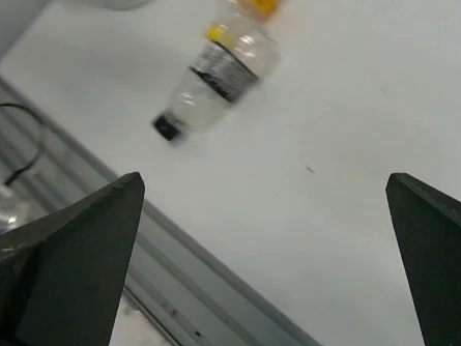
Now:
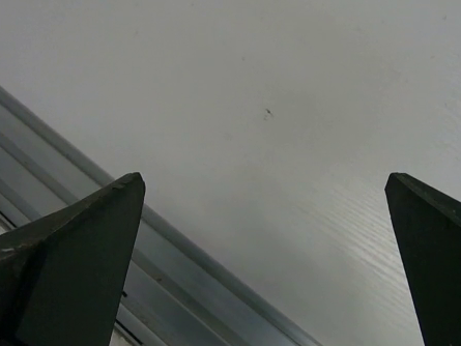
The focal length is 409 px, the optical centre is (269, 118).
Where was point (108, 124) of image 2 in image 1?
[183, 189]
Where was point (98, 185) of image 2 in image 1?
[176, 240]
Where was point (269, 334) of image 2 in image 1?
out of view
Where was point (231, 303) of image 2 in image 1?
[284, 341]
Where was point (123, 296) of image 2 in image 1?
[196, 335]
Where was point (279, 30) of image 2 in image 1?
[316, 100]
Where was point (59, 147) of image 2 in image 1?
[147, 210]
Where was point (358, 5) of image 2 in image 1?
[384, 71]
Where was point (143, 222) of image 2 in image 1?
[211, 270]
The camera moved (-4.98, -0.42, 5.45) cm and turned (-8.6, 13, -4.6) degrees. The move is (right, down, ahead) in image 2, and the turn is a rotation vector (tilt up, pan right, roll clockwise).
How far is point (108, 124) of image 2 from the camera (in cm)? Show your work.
Match in image 1: (183, 189)
Lens distortion: small
Corrected for the turn = (183, 189) rotated by (8.6, -13, 4.6) degrees = (78, 118)
Disparity in x = 78 - 108 = -30 px
Pixels from centre = 78 - 269 = -191 px
Depth = (focal length * move right - pixels from centre * move ahead) / disparity = (409 * (-4.98) - (-191) * 5.45) / (-30) = (-2036.82 - (-1040.95)) / (-30) = -995.87 / (-30) = 33.2 cm
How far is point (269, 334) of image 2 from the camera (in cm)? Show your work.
Match in image 1: out of view, so can't triangulate
Estimated depth: about 28.0 cm
